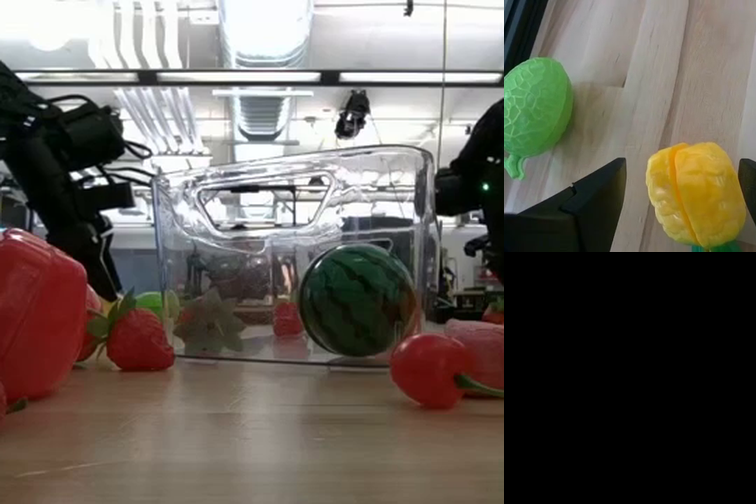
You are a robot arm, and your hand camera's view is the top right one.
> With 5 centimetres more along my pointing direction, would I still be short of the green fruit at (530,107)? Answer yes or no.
no
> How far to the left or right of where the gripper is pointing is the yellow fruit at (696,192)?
right 0.6 centimetres
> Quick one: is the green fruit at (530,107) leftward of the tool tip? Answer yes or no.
yes
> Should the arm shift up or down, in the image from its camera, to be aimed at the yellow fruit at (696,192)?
down
